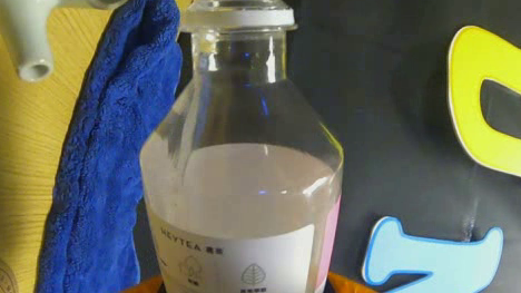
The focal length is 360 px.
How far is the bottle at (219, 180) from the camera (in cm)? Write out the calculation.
Actual size ≈ 4.9 cm
Opposite edges: (143, 180), (341, 180)
Size in the image = 341 − 143 = 198 px
Depth = focal length × actual size / size in the image = 360 × 4.9 / 198 = 8.9 cm
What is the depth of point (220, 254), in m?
0.08
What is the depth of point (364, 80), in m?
0.56
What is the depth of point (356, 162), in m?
0.53
